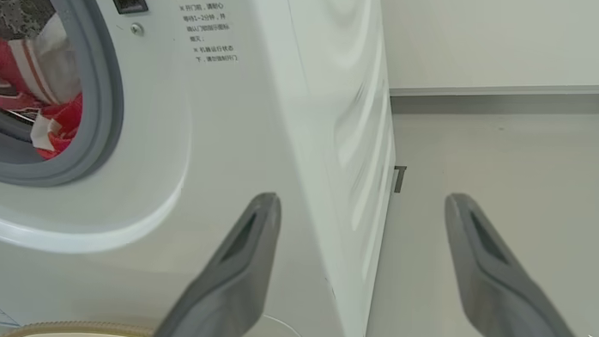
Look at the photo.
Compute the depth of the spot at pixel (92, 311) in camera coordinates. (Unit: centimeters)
The distance between the lens and the spot at pixel (92, 311) is 57.3 cm.
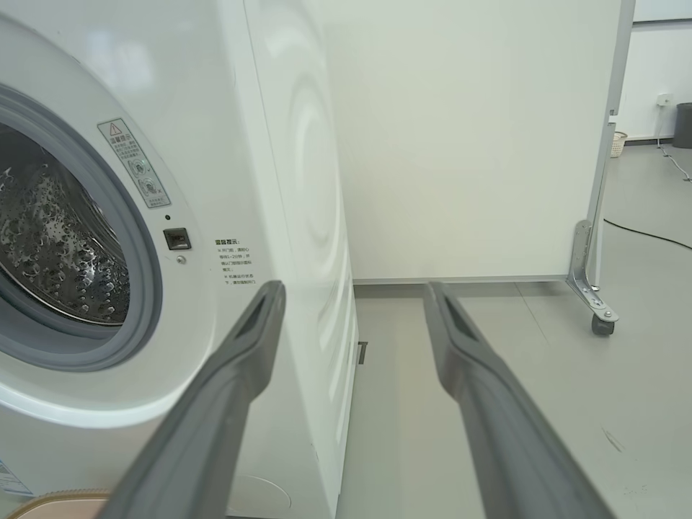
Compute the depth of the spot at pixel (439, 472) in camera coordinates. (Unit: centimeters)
The distance between the lens and the spot at pixel (439, 472) is 58.4 cm.
